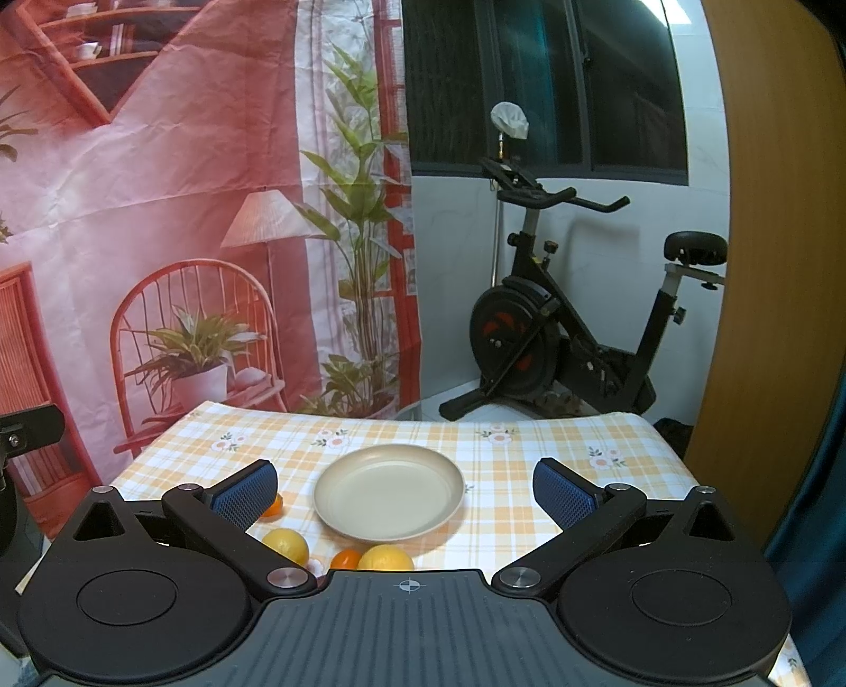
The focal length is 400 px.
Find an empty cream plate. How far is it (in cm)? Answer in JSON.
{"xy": [388, 491], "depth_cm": 51.5}
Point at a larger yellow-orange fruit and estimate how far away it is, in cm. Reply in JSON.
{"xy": [385, 559], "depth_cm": 34.3}
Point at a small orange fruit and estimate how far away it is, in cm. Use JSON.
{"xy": [346, 559], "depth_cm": 37.1}
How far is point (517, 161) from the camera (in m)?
1.659
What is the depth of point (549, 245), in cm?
127.0
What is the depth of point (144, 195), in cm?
60.4
